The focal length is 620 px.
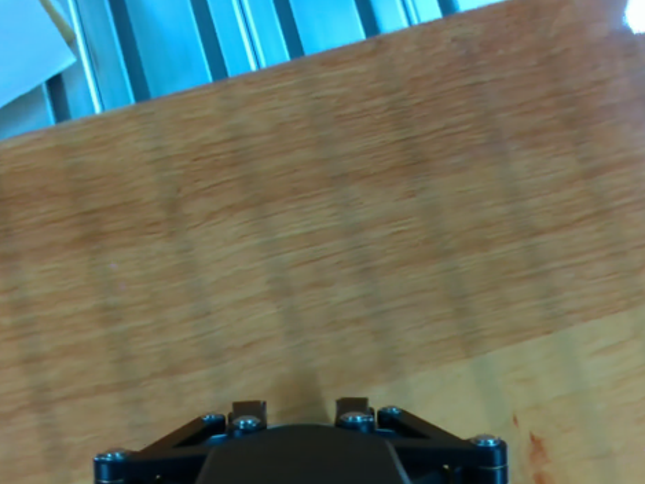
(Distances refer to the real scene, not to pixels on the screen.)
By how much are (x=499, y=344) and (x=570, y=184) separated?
0.281 ft

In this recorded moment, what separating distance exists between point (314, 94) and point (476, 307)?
5.16 inches

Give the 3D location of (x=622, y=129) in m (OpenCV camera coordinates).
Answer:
(0.148, -0.055, 0.313)

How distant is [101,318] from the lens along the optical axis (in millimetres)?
292

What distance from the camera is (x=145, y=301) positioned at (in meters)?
0.294

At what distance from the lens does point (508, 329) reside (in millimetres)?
298

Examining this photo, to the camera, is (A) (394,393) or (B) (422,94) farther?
(B) (422,94)

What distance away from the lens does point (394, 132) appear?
0.309 meters

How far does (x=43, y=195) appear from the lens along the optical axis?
0.299 m

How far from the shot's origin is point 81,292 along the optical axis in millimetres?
294

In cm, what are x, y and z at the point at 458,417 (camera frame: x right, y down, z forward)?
(6.4, 8.2, 29.2)

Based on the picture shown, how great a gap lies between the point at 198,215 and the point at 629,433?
0.227 metres

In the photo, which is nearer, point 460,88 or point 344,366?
point 344,366

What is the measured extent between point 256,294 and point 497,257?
4.63 inches

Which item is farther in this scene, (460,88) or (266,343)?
(460,88)

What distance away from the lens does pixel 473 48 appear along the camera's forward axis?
0.316 meters

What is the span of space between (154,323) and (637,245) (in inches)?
9.26

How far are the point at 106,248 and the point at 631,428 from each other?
0.859 ft

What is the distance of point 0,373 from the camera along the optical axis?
0.942 feet

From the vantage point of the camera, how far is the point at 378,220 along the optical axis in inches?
11.93

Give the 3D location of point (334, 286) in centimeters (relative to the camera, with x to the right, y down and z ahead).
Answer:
(0.6, 2.2, 29.8)
